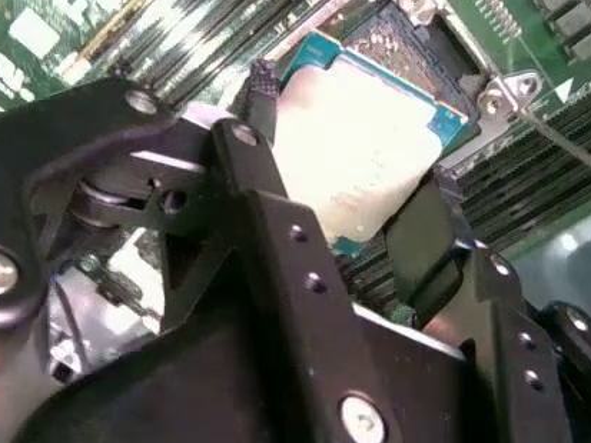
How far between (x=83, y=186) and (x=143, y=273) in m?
0.15

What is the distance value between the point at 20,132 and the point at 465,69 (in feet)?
0.48

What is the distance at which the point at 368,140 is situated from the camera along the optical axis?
5.52 inches

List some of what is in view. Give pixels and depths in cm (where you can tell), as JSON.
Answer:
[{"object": "open socket", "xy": [417, 36], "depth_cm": 17.8}, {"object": "cpu", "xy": [359, 170], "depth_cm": 14.5}, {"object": "thin lever", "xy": [588, 155]}]

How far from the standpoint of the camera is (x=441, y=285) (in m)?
0.12

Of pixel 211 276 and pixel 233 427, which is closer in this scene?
pixel 233 427

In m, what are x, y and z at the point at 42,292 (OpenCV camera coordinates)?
(-0.028, 0.008, 0.064)

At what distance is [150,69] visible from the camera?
189mm

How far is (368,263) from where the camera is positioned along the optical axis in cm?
23.4

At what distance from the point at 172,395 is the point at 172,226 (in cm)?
4.9

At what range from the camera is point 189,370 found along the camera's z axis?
0.217 feet

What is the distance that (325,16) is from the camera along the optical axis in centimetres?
17.9

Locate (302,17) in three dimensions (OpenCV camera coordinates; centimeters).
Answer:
(0.2, -6.6, 17.9)

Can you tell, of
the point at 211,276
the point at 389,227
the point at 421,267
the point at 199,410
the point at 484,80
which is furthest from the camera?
the point at 484,80

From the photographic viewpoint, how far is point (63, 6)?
18.2 cm

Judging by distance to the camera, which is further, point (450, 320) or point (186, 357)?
point (450, 320)

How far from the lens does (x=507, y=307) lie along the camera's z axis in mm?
100

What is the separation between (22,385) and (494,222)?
0.627ft
